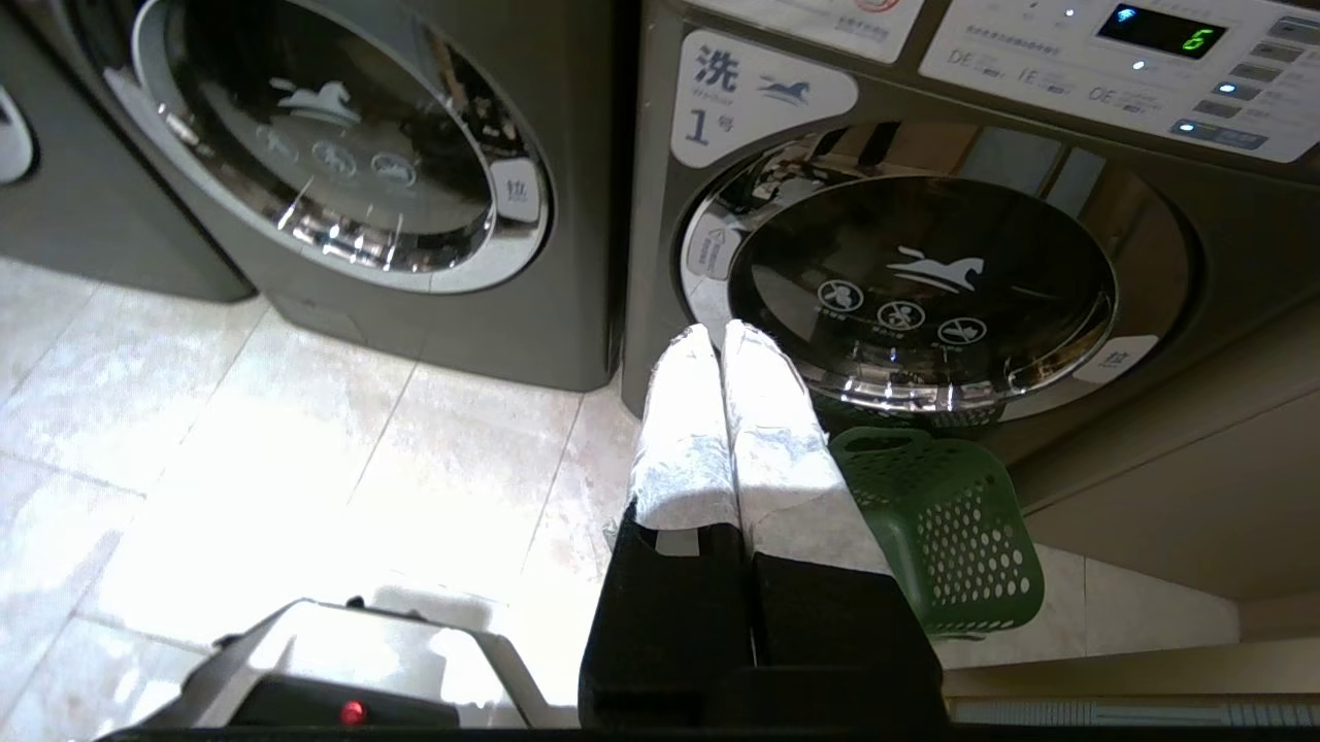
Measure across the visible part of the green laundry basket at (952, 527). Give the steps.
Physical size ≈ 32.5 cm
Endpoints: (902, 428), (1003, 629)
Size in pixels = √((1003 - 902)² + (629 - 428)²) = 225 px
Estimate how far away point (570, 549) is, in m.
1.166
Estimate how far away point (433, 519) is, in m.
1.169
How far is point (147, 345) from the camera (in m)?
1.273
